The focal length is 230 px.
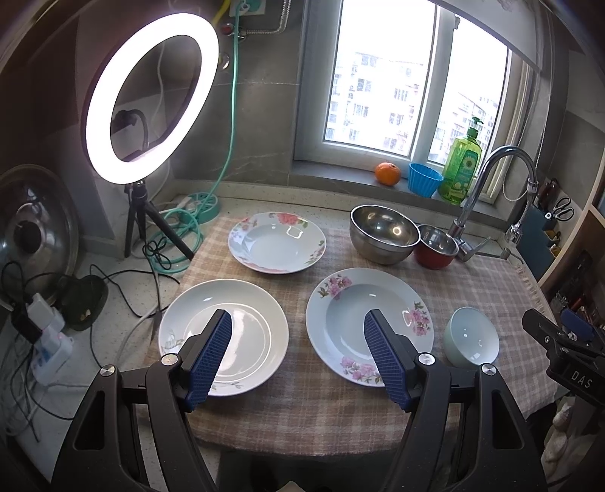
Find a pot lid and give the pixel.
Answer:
[34,235]

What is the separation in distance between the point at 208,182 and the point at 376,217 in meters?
0.469

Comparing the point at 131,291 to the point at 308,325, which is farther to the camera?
the point at 131,291

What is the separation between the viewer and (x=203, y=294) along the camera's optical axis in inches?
13.21

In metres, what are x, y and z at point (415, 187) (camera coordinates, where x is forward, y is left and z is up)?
(0.598, -0.339, 0.185)

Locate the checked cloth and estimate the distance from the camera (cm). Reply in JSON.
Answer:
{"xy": [303, 409], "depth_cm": 24.4}

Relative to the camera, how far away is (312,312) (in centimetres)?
32.5

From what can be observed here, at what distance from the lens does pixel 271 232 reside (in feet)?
1.563

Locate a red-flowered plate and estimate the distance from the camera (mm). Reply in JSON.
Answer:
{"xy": [276, 242], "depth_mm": 464}

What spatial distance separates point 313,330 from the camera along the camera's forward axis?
0.303 metres

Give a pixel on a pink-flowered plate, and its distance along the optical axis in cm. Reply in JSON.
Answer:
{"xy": [352, 314], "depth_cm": 34.9}

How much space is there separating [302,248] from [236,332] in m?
0.212

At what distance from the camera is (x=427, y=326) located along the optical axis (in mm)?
316

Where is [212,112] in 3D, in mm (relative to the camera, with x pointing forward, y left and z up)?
(491, 221, 356)

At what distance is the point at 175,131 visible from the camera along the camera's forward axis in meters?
0.324

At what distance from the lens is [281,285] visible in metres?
0.386

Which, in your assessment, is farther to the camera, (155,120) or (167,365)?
(155,120)

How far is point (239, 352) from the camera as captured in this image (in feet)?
0.950

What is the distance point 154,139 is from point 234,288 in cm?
30.3

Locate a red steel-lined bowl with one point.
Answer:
[435, 246]

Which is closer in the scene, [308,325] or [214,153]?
[308,325]

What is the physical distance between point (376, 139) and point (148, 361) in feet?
2.609

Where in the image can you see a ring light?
[151,95]
